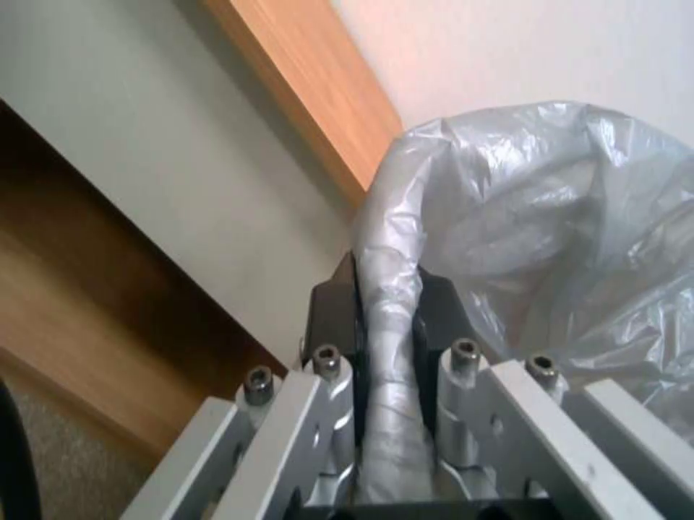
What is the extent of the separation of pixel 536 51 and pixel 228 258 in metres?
0.544

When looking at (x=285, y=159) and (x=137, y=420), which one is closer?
(x=285, y=159)

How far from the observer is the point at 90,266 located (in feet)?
1.495

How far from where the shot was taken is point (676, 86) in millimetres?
581

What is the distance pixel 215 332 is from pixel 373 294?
0.521 m

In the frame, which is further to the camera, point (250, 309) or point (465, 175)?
point (250, 309)

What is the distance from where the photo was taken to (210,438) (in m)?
0.074

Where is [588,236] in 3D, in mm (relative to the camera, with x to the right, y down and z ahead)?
(108, -8, 156)

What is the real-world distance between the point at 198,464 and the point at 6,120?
0.579 m

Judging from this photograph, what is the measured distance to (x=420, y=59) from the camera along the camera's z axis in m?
0.545

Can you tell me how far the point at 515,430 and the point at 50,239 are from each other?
54.3 cm

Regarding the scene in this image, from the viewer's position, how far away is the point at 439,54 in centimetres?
55.0

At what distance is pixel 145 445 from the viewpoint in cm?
42.6

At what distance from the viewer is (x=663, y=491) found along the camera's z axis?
6.2 centimetres

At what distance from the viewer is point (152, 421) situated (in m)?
0.438

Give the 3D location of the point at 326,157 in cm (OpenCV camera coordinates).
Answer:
(-1.5, -5.7, 25.8)

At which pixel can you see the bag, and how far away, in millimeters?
[391,325], 103 millimeters

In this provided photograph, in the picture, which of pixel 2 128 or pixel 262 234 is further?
pixel 2 128
